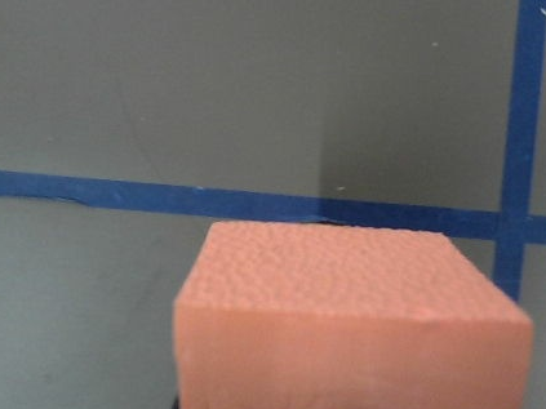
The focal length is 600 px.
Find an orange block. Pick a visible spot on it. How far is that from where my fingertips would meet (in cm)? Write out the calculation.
Where the fingertips would meet: pixel (322, 393), depth ≈ 16.0 cm
Orange block: pixel (347, 355), depth ≈ 9.8 cm
Ahead = object depth - fingertip depth = 9.8 - 16.0 = -6.2 cm
Right of the fingertips ≈ -0.1 cm
Down from the fingertips ≈ -2.9 cm
Total distance = √(ahead² + right² + down²) = √((-6.2)² + (-0.1)² + (-2.9)²) = 6.8 cm
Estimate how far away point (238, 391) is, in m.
0.099
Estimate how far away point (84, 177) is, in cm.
20.2
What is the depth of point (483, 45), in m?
0.195
